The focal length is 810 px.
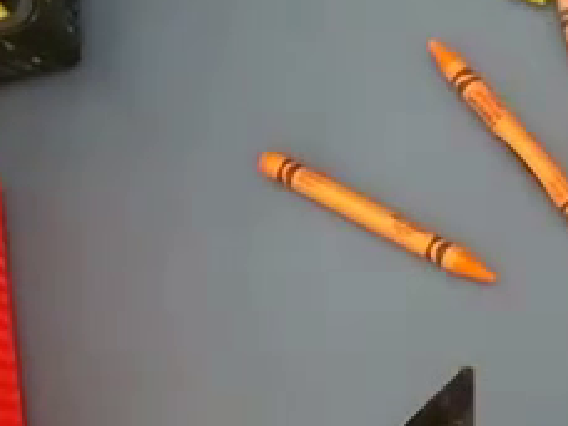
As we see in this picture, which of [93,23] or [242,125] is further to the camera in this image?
[93,23]

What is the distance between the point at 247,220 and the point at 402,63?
0.08 metres

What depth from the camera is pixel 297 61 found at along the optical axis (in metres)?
0.31

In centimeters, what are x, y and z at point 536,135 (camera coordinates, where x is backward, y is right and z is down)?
(-27.3, 8.8, -2.7)

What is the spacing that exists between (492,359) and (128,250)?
138 mm

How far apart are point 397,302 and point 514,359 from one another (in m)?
0.04

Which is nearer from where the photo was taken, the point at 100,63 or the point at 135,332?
the point at 135,332

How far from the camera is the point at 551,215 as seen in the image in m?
0.26

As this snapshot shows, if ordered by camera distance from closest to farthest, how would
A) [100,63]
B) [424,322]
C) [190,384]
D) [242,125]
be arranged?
1. [424,322]
2. [190,384]
3. [242,125]
4. [100,63]

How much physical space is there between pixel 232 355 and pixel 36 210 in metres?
0.10

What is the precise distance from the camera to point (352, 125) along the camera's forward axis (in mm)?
295

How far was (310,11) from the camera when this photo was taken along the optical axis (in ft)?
1.03

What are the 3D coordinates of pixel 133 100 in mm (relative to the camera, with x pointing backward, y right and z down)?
(-327, -55, -42)

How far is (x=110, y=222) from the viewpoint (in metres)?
0.32

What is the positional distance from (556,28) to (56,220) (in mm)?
198

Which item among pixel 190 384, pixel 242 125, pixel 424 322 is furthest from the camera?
pixel 242 125

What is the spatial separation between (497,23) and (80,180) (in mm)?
165

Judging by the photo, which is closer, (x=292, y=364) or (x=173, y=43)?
(x=292, y=364)

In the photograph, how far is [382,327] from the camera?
0.893ft

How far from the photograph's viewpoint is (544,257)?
26.1 cm

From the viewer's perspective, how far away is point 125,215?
314 millimetres

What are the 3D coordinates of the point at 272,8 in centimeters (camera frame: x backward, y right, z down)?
(-31.9, -0.3, -7.8)

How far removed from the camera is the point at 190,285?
11.75 inches
